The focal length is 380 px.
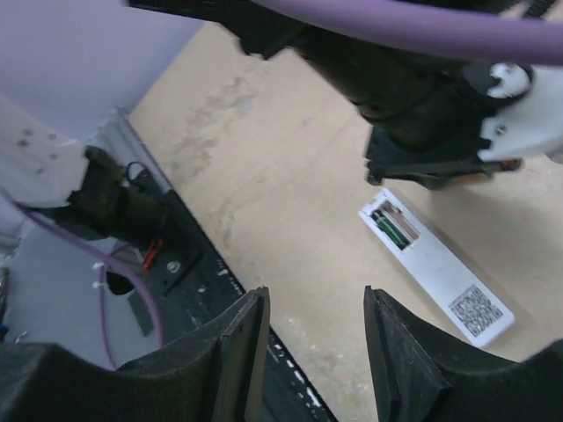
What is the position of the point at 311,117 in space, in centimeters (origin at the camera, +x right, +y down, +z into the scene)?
(3.6, -10.8, 44.0)

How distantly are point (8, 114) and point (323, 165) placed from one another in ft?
0.904

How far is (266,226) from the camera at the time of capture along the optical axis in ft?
1.380

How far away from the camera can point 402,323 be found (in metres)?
0.096

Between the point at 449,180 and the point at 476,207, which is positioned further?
the point at 476,207

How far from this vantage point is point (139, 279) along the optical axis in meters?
0.486

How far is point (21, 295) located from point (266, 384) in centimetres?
49.2

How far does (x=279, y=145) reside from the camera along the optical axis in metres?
0.453

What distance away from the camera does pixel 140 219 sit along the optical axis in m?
0.471

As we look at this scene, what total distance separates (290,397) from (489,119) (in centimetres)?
27.4

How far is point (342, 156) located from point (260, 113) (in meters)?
0.146

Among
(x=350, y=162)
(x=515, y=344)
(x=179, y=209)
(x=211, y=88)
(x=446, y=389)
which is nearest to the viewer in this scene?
(x=446, y=389)

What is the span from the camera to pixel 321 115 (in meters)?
0.433

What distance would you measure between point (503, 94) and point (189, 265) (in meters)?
0.366

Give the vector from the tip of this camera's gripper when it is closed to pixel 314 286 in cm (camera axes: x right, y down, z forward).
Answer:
(1.8, 4.3, 21.5)

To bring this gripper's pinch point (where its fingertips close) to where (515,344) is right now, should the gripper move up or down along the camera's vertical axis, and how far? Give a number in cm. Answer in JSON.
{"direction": "down", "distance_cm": 6.7}

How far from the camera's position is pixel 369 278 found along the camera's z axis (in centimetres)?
33.3

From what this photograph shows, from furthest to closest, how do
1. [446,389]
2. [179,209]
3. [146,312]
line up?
1. [179,209]
2. [146,312]
3. [446,389]

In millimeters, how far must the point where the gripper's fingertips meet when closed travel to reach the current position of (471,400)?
97

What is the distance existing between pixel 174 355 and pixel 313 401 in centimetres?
28.3

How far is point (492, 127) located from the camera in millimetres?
198

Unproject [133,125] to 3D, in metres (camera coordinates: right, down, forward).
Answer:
(-0.242, -0.141, 0.657)

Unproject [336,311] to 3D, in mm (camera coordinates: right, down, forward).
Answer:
(50, 91, 340)

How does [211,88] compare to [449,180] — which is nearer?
[449,180]

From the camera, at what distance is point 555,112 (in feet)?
0.549

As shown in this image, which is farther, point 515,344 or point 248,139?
point 248,139

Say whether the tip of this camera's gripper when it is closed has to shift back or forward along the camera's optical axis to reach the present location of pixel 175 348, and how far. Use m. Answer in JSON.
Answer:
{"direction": "back", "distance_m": 0.065}
